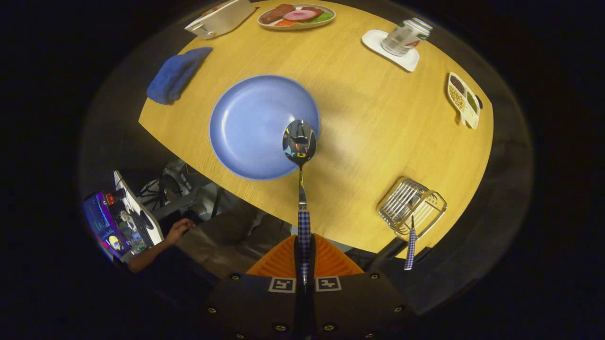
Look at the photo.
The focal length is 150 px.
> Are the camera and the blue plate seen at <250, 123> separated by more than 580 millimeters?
no
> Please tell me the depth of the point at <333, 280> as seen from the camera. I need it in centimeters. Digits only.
6.6
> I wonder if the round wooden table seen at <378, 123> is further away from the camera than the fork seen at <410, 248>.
yes
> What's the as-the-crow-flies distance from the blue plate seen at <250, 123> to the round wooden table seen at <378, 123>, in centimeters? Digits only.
23.3
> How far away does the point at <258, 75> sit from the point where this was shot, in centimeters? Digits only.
20.0
